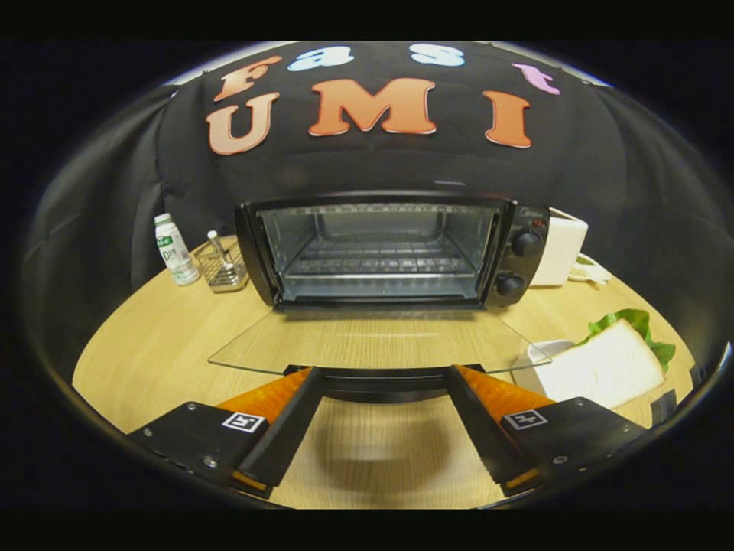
depth order the spot at 212,185 vs the spot at 445,321 - farther ... the spot at 212,185
closer: the spot at 343,439 or the spot at 502,225 ... the spot at 343,439
depth order the spot at 560,153 vs the spot at 511,335 - farther ... the spot at 560,153
camera-to-spot at 245,229 distance ... 26.1 centimeters
